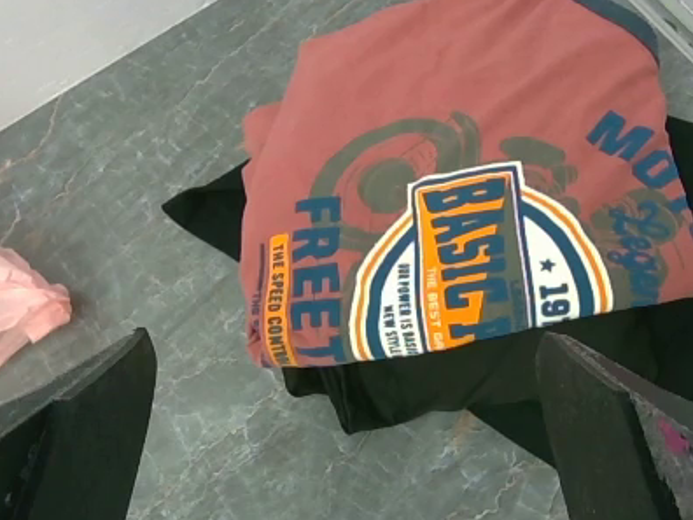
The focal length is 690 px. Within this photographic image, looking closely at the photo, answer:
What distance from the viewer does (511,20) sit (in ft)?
1.38

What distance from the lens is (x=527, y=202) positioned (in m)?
0.35

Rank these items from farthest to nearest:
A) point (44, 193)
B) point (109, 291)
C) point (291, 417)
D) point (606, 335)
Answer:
1. point (44, 193)
2. point (109, 291)
3. point (291, 417)
4. point (606, 335)

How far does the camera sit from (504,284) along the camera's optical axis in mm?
332

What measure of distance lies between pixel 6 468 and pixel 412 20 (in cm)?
41.1

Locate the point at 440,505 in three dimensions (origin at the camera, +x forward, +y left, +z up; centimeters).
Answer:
(36.5, -5.0, -13.1)

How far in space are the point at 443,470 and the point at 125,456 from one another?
0.27 metres

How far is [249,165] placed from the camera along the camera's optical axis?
45.1 cm

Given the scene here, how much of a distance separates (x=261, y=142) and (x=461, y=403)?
0.715ft

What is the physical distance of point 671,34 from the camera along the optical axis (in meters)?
0.46

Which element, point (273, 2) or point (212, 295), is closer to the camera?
point (212, 295)

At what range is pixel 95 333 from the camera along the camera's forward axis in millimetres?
488

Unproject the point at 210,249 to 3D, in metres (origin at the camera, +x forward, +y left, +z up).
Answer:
(0.487, 0.096, 0.007)

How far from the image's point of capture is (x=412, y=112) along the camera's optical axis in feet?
1.31

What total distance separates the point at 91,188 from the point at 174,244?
10.6 centimetres

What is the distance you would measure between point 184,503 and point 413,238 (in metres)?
0.21

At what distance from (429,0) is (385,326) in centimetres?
23.4

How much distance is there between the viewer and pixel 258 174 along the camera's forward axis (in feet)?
1.37

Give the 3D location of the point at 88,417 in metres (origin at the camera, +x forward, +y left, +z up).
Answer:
(0.113, 0.043, -0.026)

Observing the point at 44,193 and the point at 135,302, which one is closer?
the point at 135,302

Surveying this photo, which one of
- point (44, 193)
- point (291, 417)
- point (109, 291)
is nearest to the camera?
point (291, 417)

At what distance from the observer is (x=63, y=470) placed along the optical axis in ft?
0.34

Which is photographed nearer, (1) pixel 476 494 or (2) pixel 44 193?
(1) pixel 476 494
